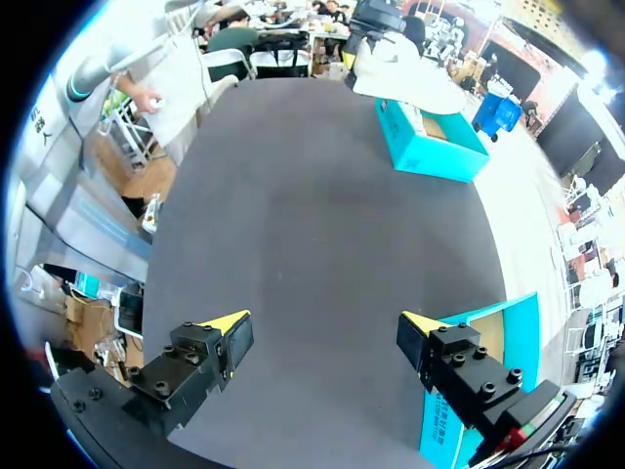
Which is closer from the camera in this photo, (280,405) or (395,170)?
(280,405)

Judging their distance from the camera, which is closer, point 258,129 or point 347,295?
point 347,295

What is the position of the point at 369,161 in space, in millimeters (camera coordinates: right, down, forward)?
(121, -220, 539)

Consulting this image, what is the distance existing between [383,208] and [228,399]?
55.5cm

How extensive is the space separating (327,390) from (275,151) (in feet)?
1.929

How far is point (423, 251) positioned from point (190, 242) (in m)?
0.545

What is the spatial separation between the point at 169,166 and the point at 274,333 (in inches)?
73.30

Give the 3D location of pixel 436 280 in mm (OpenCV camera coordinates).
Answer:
(256, 95, 426)

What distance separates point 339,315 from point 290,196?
0.930 feet

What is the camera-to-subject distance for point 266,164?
0.501 m

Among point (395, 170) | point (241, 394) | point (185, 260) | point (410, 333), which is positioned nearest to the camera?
point (410, 333)

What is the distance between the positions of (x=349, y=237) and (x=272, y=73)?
1.468 m

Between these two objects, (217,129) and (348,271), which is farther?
(217,129)

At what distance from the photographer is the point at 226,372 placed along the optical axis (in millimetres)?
69

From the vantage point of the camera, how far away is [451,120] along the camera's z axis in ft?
1.941

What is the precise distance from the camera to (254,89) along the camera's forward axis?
66.7 cm

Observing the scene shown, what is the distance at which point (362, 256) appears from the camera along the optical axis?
431 mm

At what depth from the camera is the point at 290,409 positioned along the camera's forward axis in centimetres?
29.5

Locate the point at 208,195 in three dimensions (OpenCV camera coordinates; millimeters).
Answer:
(-298, -112, 451)

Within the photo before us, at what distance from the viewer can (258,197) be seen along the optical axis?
0.461 m

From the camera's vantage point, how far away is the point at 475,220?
0.512 metres

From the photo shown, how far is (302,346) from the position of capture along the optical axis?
350mm

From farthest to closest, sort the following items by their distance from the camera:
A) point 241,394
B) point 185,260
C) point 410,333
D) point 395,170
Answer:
1. point 395,170
2. point 185,260
3. point 241,394
4. point 410,333
